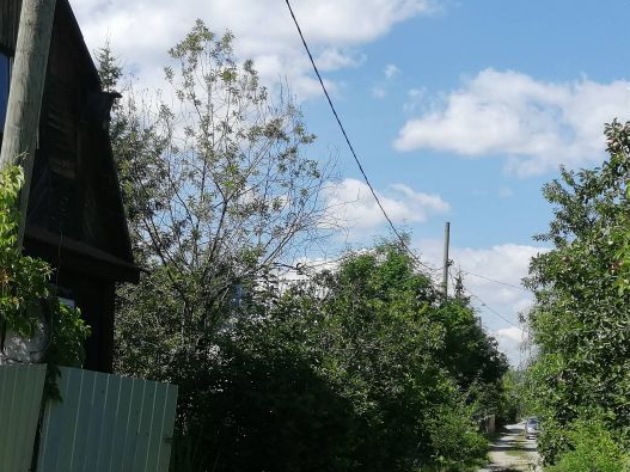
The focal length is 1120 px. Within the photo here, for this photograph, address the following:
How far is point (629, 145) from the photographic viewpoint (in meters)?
15.4

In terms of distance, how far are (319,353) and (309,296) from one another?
2.05 m

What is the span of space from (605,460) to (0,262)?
9142 mm

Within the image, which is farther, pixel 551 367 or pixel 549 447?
pixel 549 447

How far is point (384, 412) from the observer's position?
16102 mm

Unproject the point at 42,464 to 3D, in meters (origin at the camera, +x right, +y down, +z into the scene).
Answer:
(-1.72, 1.44, 6.85)

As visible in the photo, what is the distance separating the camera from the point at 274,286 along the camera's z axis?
59.6ft

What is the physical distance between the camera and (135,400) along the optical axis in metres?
7.66

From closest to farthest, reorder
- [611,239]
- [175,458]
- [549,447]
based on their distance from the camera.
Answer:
[611,239] → [175,458] → [549,447]

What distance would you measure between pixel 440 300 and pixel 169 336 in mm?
27049

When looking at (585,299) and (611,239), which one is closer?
(611,239)

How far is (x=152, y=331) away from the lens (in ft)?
53.4

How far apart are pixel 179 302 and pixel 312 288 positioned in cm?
275

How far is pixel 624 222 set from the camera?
12082mm

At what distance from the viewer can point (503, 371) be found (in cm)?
6401

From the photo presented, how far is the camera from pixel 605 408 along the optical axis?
1420 centimetres

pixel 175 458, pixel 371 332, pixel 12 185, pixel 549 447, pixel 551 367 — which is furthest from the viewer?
pixel 549 447

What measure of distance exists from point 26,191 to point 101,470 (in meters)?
1.98

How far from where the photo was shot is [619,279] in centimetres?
801

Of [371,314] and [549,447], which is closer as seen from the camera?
[371,314]

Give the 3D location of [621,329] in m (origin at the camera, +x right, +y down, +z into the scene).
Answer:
(3.12, 0.98, 11.98)

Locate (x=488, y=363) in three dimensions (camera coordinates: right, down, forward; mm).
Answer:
(8576, 6453, 57198)

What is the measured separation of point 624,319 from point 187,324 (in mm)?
6745
